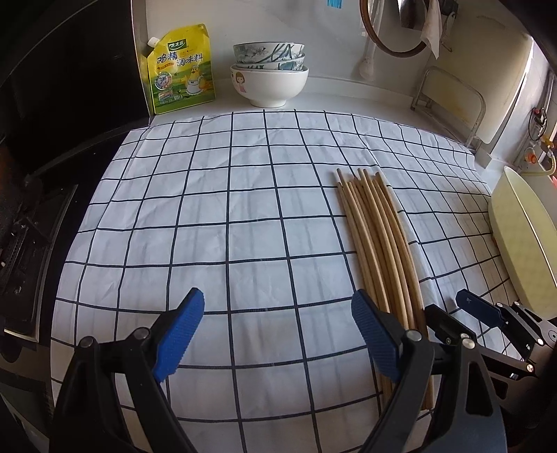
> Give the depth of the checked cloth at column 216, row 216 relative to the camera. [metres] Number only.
0.184
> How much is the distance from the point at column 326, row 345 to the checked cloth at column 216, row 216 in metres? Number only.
0.138
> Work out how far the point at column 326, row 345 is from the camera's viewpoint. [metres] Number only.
0.127
